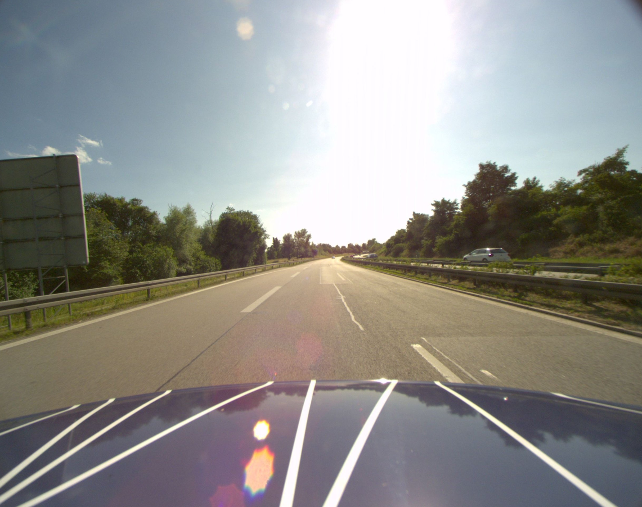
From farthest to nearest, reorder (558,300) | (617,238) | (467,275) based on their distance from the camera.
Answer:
(617,238) → (467,275) → (558,300)

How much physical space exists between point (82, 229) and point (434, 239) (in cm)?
5718

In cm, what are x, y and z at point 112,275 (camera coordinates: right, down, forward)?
(-2025, 218, 2271)

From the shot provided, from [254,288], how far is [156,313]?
19.2ft

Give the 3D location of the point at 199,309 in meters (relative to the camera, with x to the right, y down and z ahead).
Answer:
(-4.06, 1.89, 7.88)

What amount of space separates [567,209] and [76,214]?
41.8 meters

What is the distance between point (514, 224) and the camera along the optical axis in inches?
1311

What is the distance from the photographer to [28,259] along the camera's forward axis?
7.92 metres

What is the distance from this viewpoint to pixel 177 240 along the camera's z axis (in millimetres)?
39616

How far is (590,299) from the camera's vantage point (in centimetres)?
541

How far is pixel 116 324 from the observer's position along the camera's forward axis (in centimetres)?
636

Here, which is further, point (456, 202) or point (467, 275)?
point (456, 202)

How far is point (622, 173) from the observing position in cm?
3019

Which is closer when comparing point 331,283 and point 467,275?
point 467,275

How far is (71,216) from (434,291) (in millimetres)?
14018

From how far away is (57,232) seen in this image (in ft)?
25.9

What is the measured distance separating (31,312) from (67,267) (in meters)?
3.23

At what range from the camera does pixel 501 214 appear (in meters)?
35.3

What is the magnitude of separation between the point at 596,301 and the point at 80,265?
1432 cm

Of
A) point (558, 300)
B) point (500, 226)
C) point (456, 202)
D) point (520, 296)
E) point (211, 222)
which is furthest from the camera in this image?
point (211, 222)

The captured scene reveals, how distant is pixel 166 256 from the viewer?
96.9 feet

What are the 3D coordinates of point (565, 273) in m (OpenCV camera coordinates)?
(7.10, 0.60, 7.23)
